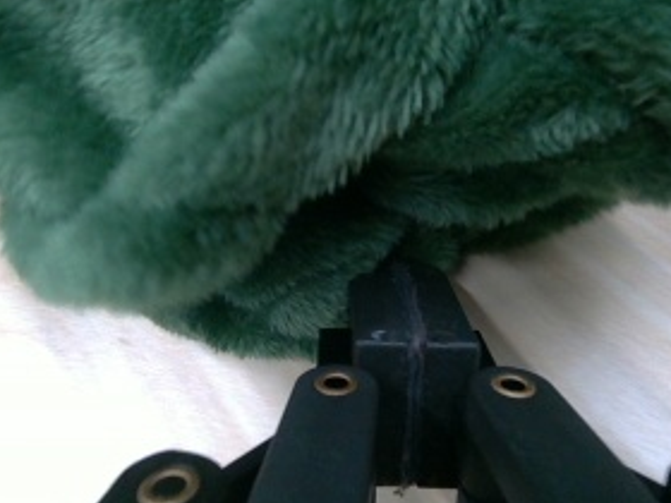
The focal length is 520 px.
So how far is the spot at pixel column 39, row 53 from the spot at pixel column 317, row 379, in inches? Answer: Looks like 2.9 inches.
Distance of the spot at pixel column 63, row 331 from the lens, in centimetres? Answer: Estimated at 12.8 centimetres.
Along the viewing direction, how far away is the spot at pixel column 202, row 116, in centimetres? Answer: The spot at pixel column 202, row 116 sits about 6.7 centimetres away.
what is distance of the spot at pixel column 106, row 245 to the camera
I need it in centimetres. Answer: About 7.9 centimetres.
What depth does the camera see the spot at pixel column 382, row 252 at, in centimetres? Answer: Depth: 8.9 centimetres.
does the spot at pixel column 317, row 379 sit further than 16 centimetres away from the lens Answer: nope
